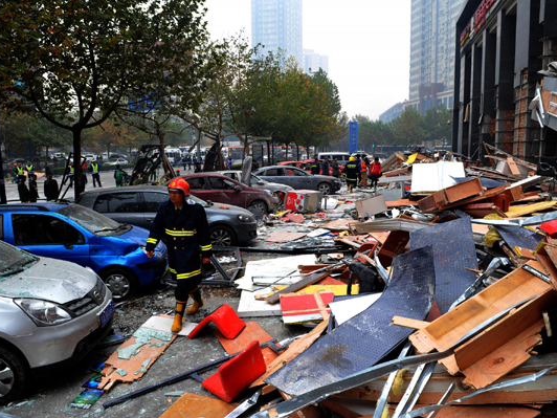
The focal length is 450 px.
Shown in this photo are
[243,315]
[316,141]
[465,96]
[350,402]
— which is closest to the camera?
[350,402]

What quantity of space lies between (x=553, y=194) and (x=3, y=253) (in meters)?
10.7

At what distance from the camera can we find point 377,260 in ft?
19.2

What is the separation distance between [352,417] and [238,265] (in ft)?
16.5

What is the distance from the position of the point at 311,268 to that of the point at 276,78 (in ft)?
92.4

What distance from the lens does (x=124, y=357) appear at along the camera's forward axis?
190 inches

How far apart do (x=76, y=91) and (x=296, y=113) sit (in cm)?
2283

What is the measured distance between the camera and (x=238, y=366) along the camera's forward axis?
3878mm

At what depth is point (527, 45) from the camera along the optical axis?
18956mm

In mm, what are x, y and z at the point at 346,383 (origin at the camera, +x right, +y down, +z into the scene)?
(484, 1256, 3212)

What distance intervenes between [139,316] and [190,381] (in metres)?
2.07

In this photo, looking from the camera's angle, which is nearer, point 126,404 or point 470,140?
point 126,404

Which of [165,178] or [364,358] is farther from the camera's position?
[165,178]

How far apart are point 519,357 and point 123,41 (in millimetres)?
12226

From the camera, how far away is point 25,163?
4209cm

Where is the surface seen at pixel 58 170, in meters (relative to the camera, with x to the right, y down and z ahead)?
(-21.23, -3.73, 42.38)

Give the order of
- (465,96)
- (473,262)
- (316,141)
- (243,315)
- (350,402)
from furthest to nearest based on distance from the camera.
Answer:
(316,141)
(465,96)
(243,315)
(473,262)
(350,402)

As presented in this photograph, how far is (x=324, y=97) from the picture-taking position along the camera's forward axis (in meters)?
43.0

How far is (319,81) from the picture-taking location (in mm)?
52160

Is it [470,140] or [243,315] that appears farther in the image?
[470,140]

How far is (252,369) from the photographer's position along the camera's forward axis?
4.02m

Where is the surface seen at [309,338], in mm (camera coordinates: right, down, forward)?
(303, 1279, 4395)

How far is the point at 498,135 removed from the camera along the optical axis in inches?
971
